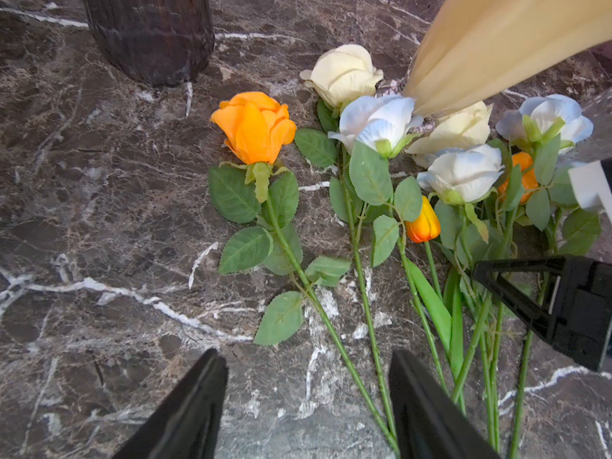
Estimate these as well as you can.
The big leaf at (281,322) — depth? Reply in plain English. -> The big leaf at (281,322) has a depth from the camera of 25.7 cm.
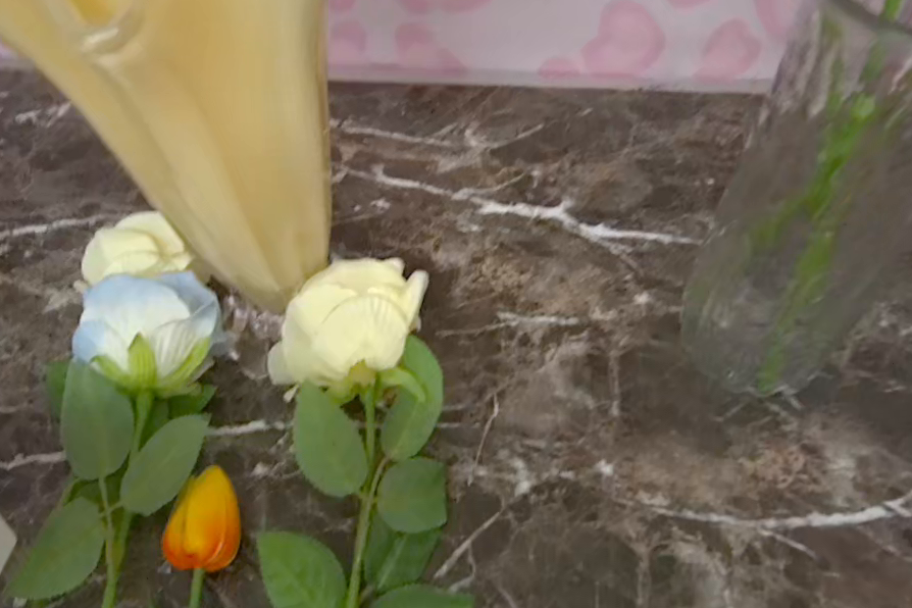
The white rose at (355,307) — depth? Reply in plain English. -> The white rose at (355,307) has a depth from the camera of 34.9 cm.
